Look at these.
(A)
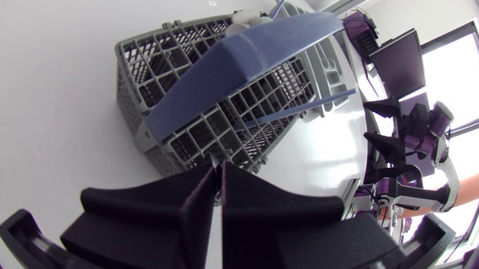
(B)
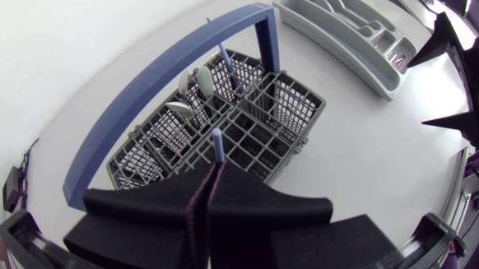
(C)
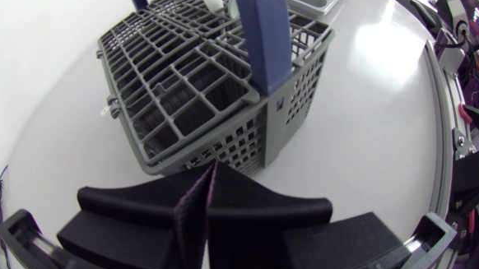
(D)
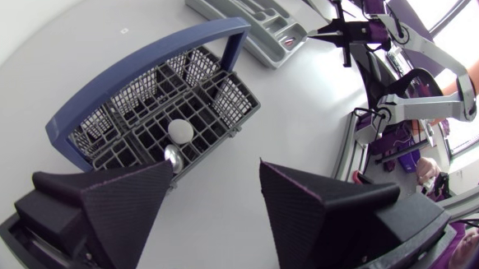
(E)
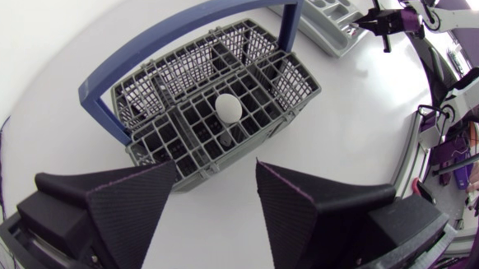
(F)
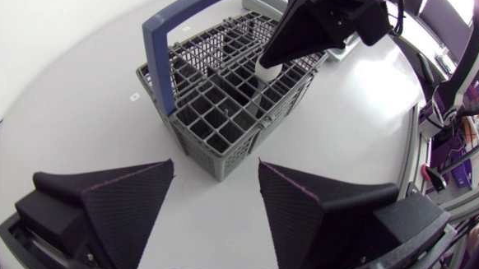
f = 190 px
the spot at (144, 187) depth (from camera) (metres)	0.072
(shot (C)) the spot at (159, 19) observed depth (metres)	0.137
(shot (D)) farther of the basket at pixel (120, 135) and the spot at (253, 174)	spot at (253, 174)
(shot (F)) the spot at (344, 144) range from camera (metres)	0.306
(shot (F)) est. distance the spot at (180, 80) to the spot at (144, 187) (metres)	0.141
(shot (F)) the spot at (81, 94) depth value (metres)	0.295
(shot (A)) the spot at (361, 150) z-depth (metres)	0.696
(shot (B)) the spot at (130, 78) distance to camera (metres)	0.406
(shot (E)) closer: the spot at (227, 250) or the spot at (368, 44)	spot at (227, 250)
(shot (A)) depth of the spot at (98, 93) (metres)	0.186
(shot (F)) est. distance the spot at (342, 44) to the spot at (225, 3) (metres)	0.524
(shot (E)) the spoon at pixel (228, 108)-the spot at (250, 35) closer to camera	spoon at pixel (228, 108)
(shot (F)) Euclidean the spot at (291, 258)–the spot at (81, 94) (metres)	0.454
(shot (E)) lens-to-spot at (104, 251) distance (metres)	0.040
